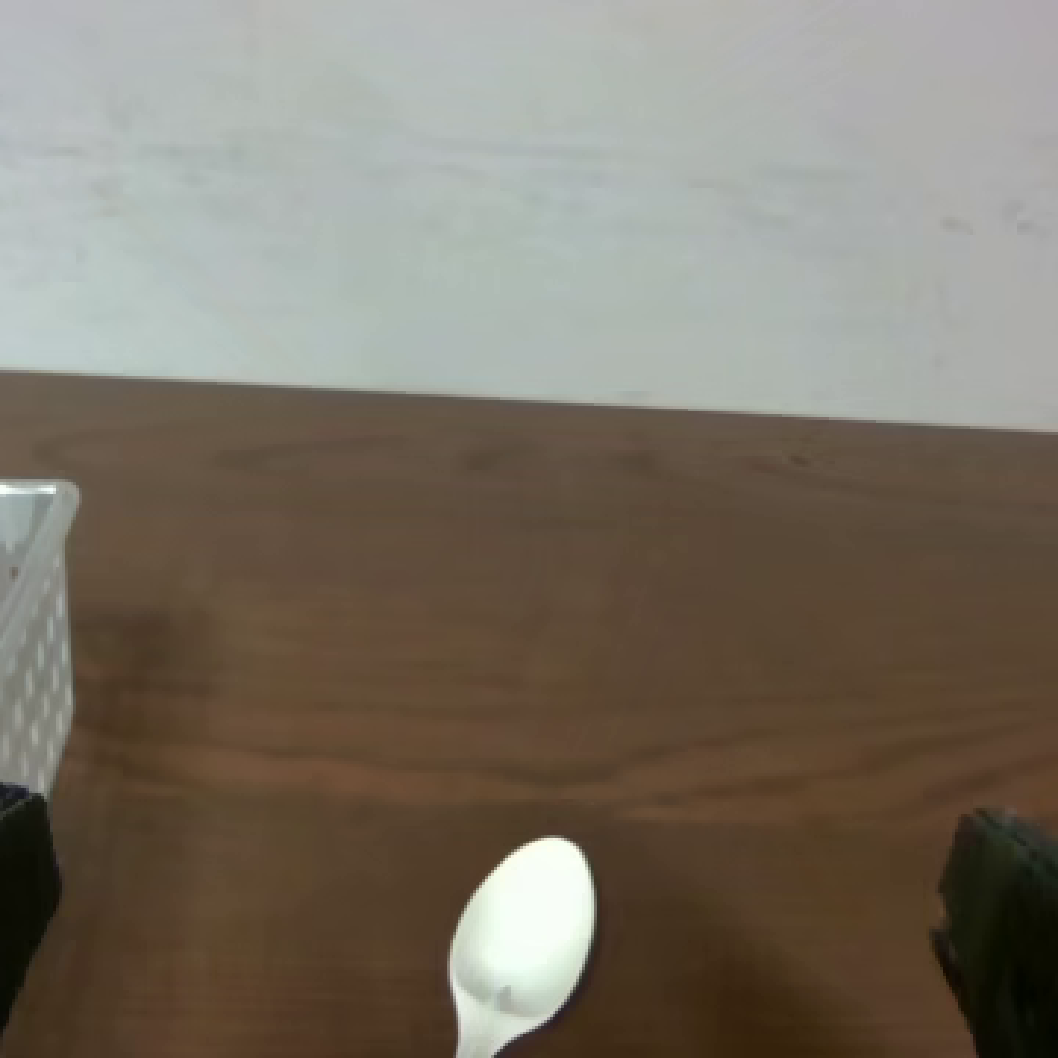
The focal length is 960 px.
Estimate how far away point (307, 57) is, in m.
0.513
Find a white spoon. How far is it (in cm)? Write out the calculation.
Position in the image: (521, 936)
Opposite edges: (451, 947), (589, 947)
Size in the image = 589 - 451 = 138 px
Physical size: about 4.0 cm
Distance from the camera = focal length * physical size / size in the image = 960 * 4.0 / 138 = 27.8 cm
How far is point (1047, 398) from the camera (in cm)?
62.3
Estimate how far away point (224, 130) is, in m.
0.532
